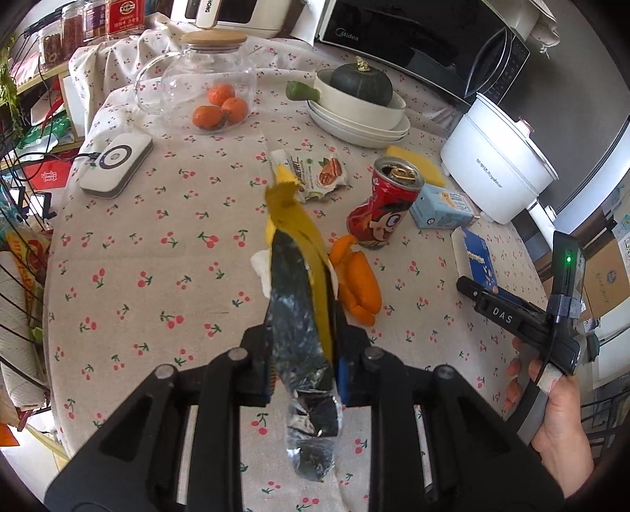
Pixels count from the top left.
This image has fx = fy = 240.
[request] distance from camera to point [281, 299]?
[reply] About 8.8 cm from the camera.
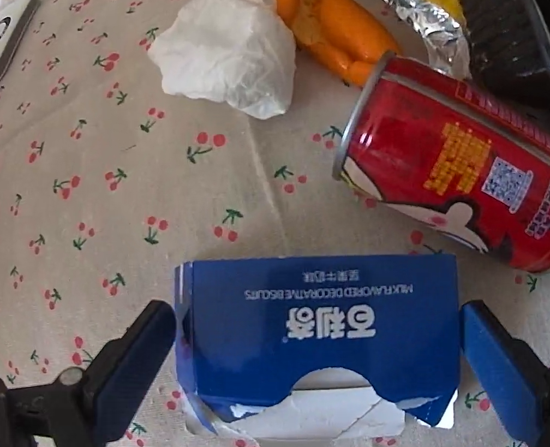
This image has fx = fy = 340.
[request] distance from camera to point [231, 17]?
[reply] About 11.8 cm from the camera.
